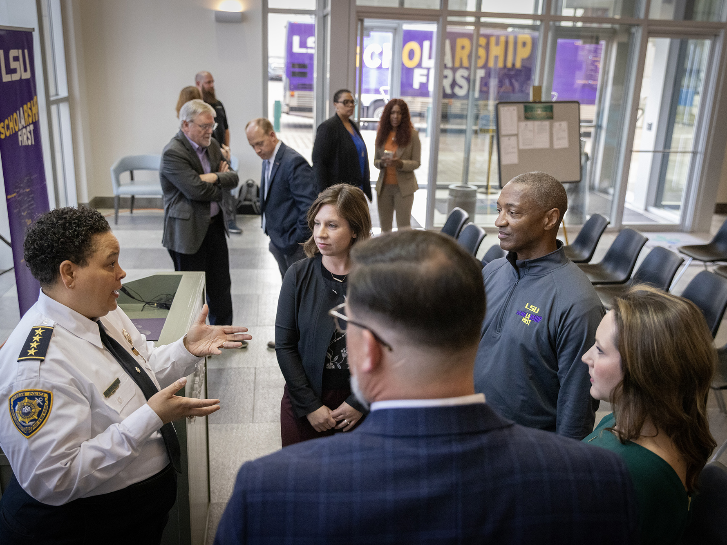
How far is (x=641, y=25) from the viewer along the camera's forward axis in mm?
7942

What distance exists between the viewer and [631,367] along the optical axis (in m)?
1.52

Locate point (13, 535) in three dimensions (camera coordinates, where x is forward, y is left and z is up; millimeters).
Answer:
(1691, 968, -728)

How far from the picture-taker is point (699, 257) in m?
5.84

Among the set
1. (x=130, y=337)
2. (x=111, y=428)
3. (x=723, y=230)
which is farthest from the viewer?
(x=723, y=230)

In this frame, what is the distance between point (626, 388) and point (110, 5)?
29.6 feet

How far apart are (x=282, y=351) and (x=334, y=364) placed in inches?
8.8

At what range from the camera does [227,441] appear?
3583mm

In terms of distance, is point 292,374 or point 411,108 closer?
point 292,374

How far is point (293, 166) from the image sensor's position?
4.08 metres

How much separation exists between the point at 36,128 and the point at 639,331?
425 centimetres

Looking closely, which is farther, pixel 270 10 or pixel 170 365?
pixel 270 10

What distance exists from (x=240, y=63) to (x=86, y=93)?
222 centimetres

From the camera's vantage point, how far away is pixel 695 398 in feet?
4.88

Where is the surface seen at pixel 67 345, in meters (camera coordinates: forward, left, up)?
(1.67, 0.81, -0.20)

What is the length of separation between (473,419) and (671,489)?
0.83m

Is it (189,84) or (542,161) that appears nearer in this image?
(542,161)

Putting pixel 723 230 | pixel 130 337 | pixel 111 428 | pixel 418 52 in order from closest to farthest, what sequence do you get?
1. pixel 111 428
2. pixel 130 337
3. pixel 723 230
4. pixel 418 52

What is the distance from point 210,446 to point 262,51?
684 cm

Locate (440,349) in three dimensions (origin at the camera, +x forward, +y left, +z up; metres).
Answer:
(0.91, -0.11, -0.11)

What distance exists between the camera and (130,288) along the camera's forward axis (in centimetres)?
310

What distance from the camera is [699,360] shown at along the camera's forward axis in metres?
1.48

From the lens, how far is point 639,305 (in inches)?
62.1
